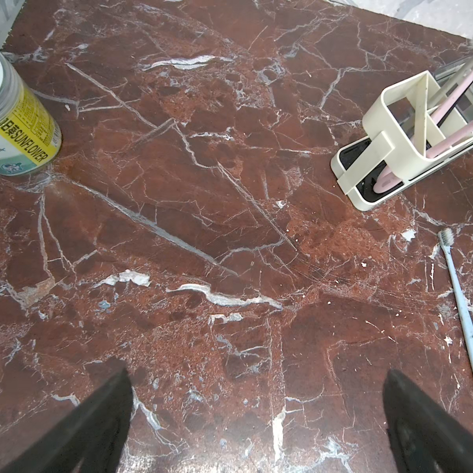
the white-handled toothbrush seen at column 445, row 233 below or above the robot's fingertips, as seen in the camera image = Above
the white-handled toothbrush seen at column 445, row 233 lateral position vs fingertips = Right by 24.4 cm
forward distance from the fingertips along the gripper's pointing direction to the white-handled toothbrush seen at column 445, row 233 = 24.2 cm
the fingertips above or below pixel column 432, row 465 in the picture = Above
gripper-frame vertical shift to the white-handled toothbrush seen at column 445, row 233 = Down by 6.4 cm
